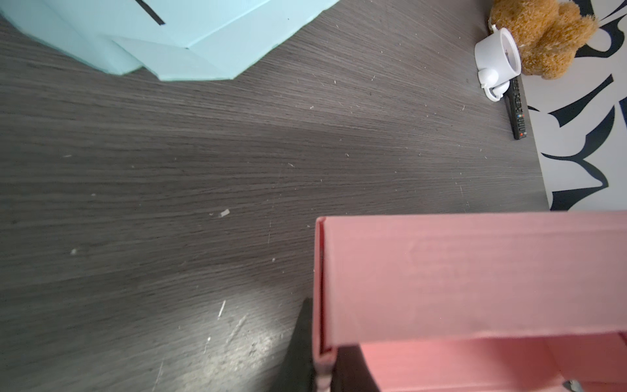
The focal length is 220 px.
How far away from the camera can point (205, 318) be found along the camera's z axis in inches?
5.27

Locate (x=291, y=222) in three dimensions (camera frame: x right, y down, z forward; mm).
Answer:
(-22, 25, 173)

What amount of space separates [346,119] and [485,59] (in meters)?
0.374

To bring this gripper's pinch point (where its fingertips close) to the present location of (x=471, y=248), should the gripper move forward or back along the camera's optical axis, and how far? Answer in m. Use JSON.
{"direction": "back", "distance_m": 0.026}

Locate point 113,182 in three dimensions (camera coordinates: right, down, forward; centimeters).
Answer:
(-11.4, -0.3, 12.1)

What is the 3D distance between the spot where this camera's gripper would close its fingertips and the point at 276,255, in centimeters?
7.5

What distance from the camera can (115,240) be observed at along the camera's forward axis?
118 millimetres

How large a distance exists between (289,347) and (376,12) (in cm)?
33.5

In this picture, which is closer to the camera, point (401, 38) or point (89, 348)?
point (89, 348)

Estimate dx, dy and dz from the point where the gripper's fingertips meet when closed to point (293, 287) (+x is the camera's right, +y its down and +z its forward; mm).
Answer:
(-20, 20, 71)

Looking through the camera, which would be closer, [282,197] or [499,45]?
[282,197]

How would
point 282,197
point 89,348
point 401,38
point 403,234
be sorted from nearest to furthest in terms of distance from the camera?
point 403,234 → point 89,348 → point 282,197 → point 401,38

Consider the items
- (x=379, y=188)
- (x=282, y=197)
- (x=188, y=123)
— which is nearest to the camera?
(x=188, y=123)

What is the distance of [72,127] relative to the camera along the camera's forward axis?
0.116 meters

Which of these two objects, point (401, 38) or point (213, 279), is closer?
point (213, 279)

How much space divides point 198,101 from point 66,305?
124 mm

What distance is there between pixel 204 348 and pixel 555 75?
0.772 metres

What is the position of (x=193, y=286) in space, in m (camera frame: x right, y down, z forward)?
(-0.077, 0.056, 0.133)

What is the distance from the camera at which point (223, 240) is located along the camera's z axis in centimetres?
14.6

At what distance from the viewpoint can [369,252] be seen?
0.068m

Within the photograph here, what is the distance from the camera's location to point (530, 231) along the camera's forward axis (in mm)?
73

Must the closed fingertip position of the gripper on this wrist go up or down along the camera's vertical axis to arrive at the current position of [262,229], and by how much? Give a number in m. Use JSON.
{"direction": "up", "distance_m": 0.022}

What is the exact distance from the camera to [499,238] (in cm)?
7.2

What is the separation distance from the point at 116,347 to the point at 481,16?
2.368 ft

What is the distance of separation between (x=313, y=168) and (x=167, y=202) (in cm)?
10.8

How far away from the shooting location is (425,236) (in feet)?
0.235

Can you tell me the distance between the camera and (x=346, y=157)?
0.697 ft
